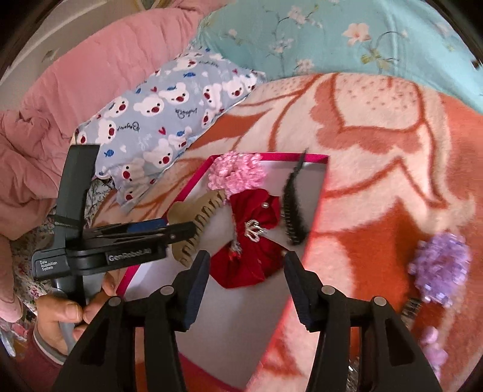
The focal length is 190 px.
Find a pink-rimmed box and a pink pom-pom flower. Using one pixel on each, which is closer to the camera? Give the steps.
Pink-rimmed box: at (193, 188), depth ≈ 30.7 cm
Pink pom-pom flower: at (235, 173), depth ≈ 25.3 cm
Depths: 25.3 < 30.7
Answer: pink pom-pom flower
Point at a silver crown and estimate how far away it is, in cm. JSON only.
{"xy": [253, 230], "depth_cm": 20.7}
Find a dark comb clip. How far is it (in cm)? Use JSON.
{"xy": [291, 211], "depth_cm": 19.8}
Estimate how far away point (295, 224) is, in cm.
18.8
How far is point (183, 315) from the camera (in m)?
0.07
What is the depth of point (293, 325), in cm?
14.2
